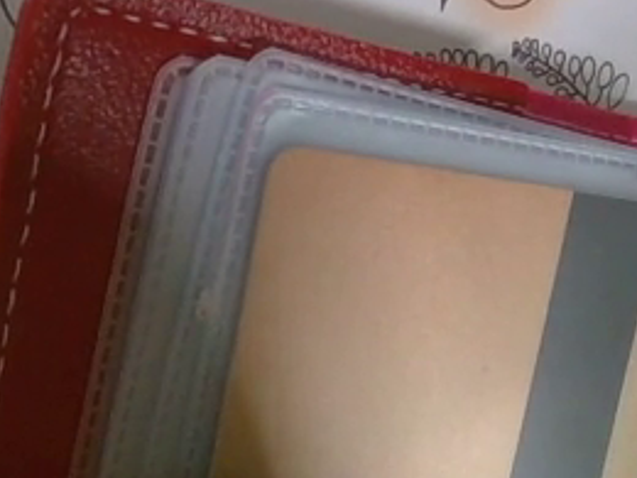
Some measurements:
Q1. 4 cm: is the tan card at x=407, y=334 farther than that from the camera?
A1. yep

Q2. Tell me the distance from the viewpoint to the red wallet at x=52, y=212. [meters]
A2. 0.081

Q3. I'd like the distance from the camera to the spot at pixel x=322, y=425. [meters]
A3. 0.097

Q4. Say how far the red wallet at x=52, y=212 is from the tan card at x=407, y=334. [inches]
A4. 1.5

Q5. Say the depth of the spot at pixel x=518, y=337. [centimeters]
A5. 10.7

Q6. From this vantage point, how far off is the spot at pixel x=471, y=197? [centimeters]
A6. 10.0

